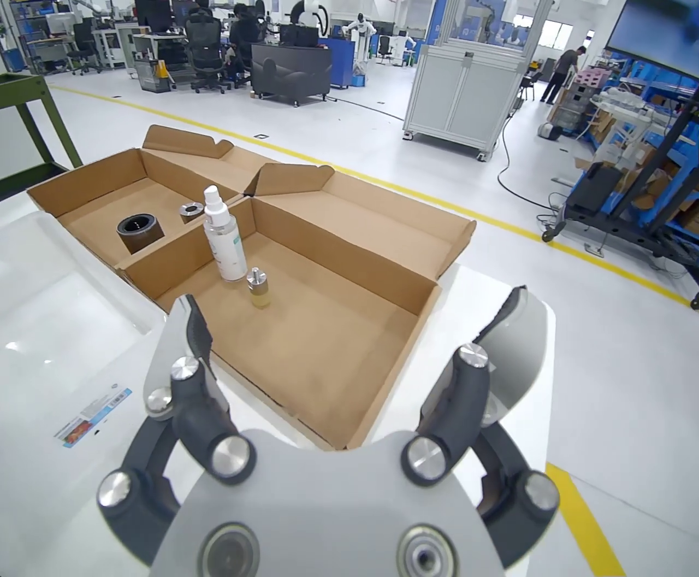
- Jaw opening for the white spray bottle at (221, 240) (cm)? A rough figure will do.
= 4
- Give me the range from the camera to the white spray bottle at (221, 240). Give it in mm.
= 335
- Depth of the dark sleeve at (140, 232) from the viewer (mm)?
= 346
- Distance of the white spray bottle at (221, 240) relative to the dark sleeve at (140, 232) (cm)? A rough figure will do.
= 12
